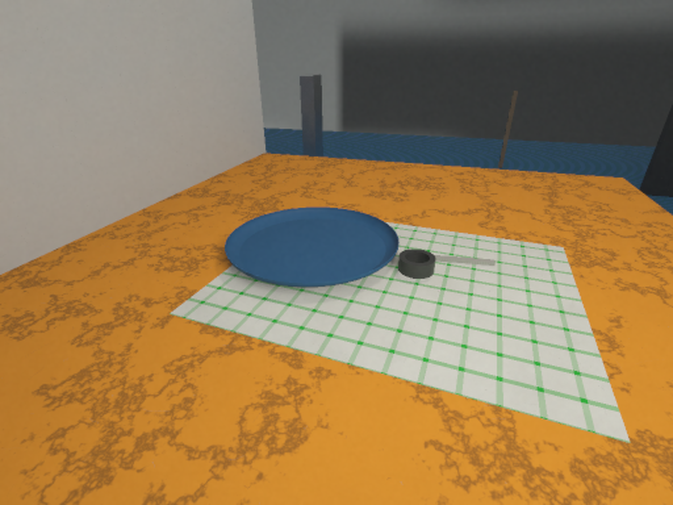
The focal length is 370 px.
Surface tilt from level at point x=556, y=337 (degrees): 0
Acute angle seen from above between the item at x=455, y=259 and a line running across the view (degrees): 11
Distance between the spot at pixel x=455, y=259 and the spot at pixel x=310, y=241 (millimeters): 210
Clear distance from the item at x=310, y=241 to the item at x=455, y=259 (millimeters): 23
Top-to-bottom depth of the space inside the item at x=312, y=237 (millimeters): 15
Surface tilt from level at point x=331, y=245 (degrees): 0
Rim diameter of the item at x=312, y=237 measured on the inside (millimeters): 246
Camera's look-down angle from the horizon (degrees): 28
